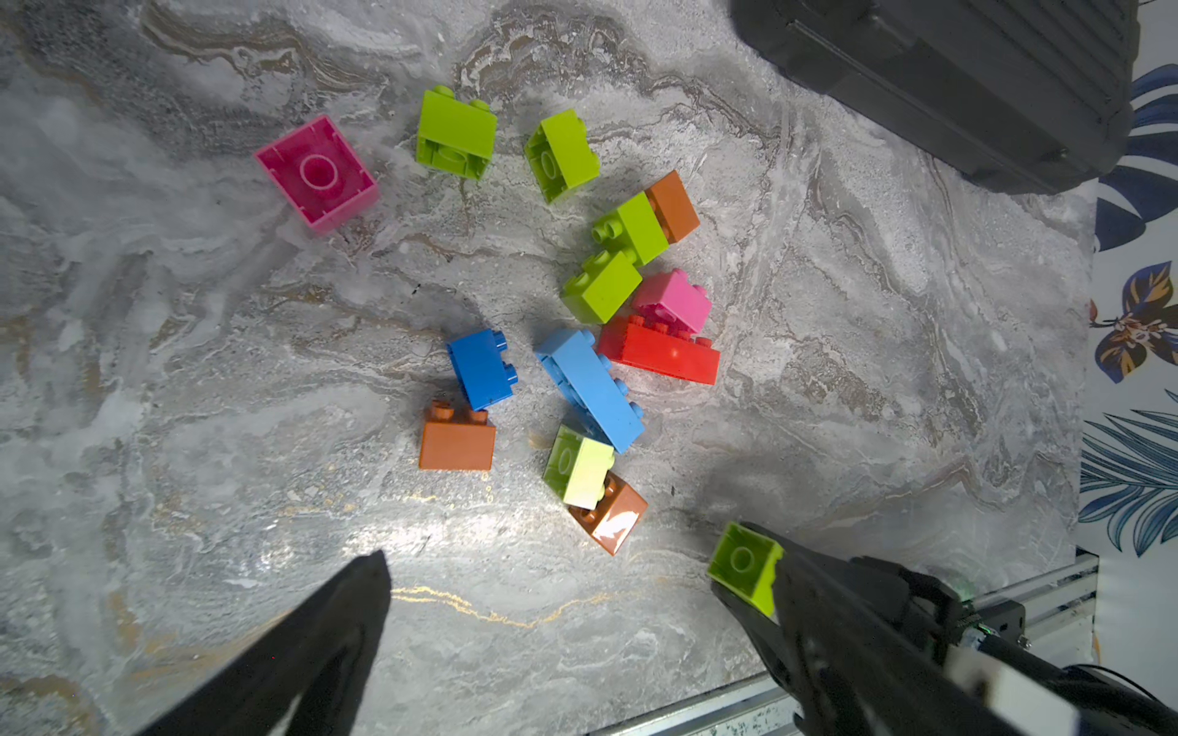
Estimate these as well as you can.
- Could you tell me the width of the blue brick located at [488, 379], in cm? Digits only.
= 2.1
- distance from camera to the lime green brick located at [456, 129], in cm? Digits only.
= 18.0
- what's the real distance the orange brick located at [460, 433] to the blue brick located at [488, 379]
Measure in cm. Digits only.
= 2.6
